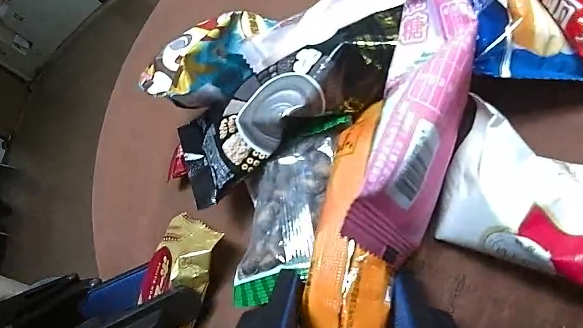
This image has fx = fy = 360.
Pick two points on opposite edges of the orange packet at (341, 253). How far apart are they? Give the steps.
Physical size: about 2.1 cm
Opposite edges: (313, 248), (383, 261)
Size in the image = sqrt((383 - 313)^2 + (261 - 248)^2) = 71 px
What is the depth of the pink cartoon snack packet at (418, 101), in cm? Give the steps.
Physical size: about 2.3 cm
Opposite edges: (384, 92), (462, 113)
Size in the image = sqrt((462 - 384)^2 + (113 - 92)^2) = 81 px
Distance from the camera = focal length * physical size / size in the image = 360 * 2.3 / 81 = 10.2 cm
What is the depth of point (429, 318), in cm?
8.7
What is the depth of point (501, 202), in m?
0.089
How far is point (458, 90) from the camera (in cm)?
9.6
